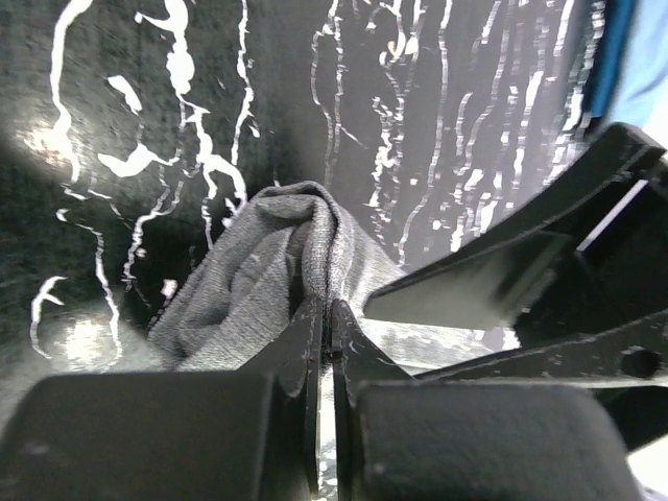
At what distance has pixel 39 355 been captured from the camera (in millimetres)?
127

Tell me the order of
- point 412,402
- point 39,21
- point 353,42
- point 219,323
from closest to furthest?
point 412,402 → point 39,21 → point 219,323 → point 353,42

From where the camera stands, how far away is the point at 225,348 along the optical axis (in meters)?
0.14

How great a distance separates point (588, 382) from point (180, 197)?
14.3 centimetres

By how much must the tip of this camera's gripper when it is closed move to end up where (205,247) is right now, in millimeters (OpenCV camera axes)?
(-49, -22, 9)

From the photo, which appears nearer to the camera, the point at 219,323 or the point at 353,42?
the point at 219,323

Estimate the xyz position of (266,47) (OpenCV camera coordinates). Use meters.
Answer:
(-0.026, -0.077, 0.151)

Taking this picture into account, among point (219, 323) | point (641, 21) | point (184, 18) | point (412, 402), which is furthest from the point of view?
point (641, 21)

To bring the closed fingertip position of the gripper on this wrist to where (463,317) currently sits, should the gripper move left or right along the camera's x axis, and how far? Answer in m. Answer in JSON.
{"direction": "right", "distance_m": 0.060}

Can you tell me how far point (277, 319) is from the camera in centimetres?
14.3

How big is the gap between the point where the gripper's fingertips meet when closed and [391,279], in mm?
66

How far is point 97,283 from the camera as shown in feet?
0.44

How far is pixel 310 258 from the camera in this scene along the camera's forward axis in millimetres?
145

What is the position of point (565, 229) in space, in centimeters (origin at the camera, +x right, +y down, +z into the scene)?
(8.5, -0.9, 15.0)

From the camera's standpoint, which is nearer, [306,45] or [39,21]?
[39,21]

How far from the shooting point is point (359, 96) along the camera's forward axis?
0.19 m

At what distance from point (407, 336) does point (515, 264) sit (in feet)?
0.27

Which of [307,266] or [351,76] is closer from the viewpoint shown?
[307,266]

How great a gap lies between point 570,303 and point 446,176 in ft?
0.43

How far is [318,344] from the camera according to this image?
98 millimetres

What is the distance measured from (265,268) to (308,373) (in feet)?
0.24

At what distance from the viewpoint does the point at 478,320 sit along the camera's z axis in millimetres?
186

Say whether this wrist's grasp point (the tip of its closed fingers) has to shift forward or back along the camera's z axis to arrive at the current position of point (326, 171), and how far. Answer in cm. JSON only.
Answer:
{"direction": "forward", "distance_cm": 4.3}

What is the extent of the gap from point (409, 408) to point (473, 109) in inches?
10.93

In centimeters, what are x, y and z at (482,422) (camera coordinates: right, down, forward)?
(1.2, 1.3, 3.2)

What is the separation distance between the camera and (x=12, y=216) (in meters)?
0.11

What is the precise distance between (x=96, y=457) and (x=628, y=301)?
0.17 metres
